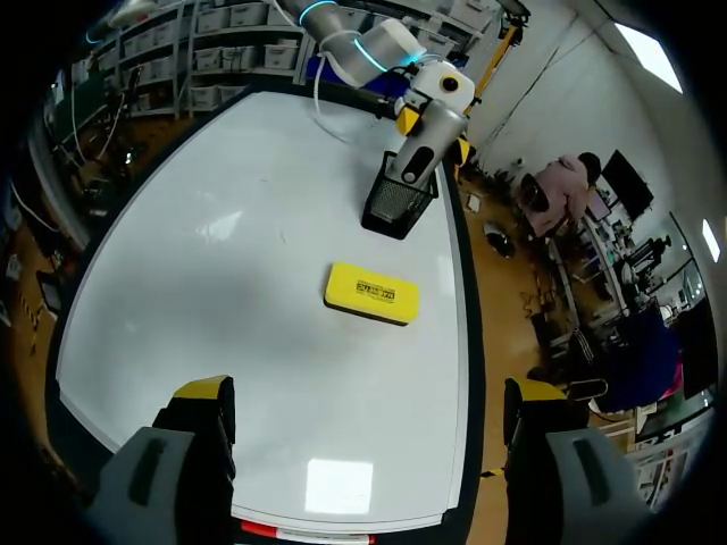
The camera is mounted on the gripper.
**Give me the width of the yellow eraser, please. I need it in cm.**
5.5 cm

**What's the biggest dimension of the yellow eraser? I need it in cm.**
10.7 cm

